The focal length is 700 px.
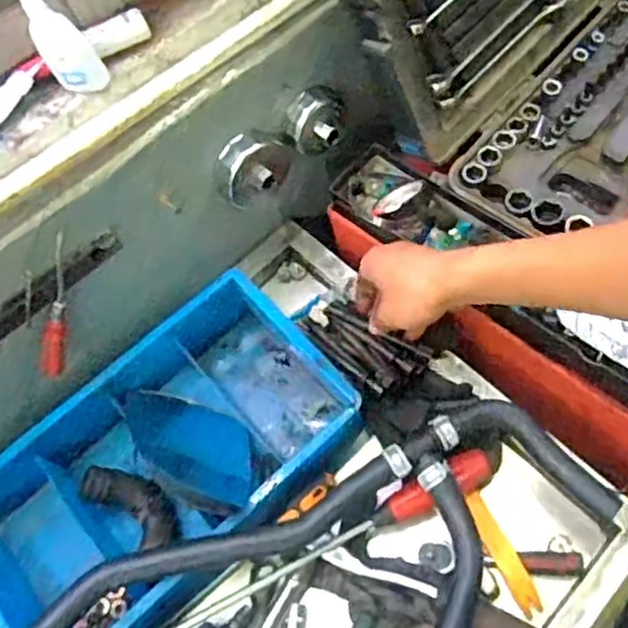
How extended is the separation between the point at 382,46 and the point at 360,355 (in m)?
0.299

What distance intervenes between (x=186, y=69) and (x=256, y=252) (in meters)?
0.262

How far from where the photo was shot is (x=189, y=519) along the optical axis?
0.700 m

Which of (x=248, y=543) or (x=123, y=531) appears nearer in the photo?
(x=248, y=543)

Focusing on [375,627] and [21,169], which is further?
[375,627]

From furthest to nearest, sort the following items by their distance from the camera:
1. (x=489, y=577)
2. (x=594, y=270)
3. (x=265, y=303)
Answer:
(x=265, y=303), (x=489, y=577), (x=594, y=270)

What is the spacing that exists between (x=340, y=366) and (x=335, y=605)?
0.704 feet

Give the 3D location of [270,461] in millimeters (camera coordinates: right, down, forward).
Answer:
(-40, 142, 702)

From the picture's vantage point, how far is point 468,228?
0.721 meters

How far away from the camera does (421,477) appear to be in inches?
24.27

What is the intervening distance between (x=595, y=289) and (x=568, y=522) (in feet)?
0.842

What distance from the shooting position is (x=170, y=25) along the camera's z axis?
1.975ft

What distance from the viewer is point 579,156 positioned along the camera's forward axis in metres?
0.721

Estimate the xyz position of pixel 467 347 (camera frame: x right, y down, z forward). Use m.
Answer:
(0.167, 0.036, 0.748)

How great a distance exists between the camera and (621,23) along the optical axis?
2.566 feet

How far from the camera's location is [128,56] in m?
0.591

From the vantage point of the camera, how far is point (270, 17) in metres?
0.615

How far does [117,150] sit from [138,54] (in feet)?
0.276

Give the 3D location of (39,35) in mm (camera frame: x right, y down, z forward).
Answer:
(-211, -216, 544)

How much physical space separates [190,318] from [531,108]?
0.432 meters

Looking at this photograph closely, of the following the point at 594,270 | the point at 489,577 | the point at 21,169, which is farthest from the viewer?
the point at 489,577

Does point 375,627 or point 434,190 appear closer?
point 375,627

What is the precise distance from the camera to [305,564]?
2.112ft
